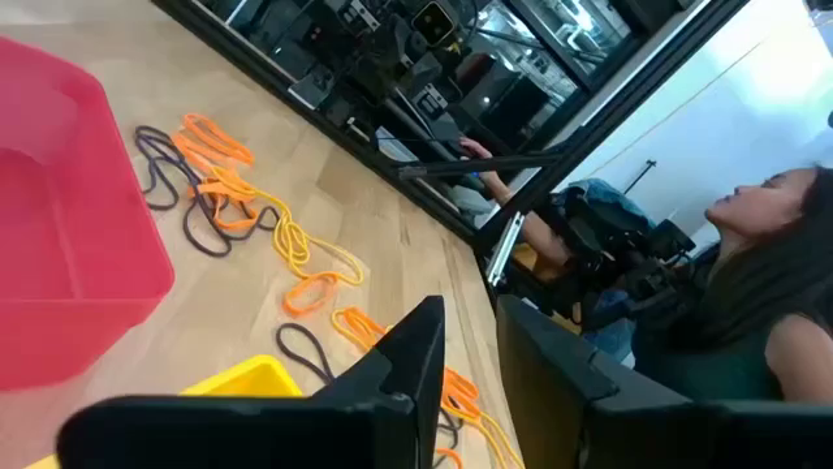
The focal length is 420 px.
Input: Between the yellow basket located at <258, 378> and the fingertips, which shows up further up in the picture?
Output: the fingertips
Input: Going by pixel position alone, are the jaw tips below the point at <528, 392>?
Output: no
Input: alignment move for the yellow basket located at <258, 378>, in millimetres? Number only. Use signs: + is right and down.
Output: [-87, +74]
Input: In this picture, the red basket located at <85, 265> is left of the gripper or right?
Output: left
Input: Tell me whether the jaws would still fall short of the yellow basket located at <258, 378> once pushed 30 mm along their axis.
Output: yes
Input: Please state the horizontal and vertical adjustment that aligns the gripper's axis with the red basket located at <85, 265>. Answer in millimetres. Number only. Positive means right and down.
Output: [-196, +37]
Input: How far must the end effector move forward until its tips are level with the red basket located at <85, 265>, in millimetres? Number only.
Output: 115
